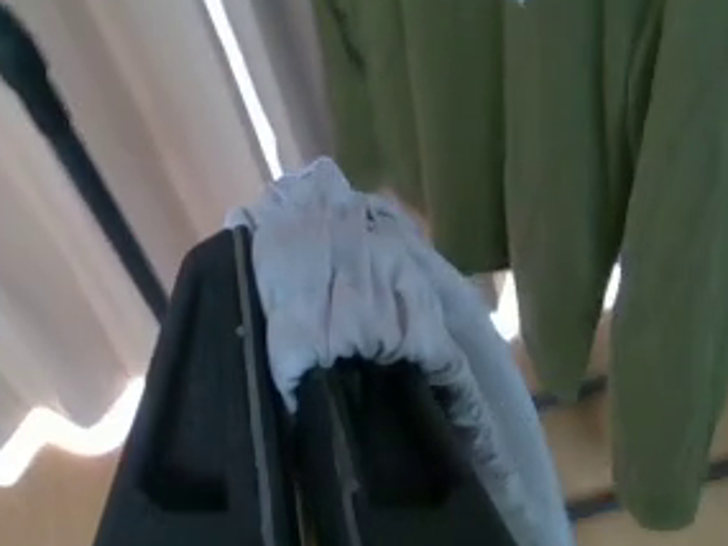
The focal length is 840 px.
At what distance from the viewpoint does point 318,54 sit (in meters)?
0.89

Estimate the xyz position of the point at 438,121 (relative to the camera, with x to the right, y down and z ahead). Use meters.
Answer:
(0.056, -0.125, 0.712)

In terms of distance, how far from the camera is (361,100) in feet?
2.58

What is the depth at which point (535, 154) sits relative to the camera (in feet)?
2.05

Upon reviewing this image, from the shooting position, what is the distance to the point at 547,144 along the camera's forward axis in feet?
1.99

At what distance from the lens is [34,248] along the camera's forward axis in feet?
3.19

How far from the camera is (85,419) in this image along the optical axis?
4.119 ft

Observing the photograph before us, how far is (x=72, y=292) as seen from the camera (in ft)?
3.42

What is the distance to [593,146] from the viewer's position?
60.3 cm

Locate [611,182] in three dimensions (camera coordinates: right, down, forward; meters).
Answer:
(0.167, -0.063, 0.625)

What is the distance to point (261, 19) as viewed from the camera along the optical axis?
827 millimetres

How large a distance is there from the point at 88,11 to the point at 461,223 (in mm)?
427

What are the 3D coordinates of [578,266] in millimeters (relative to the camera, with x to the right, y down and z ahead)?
(160, -4, 689)
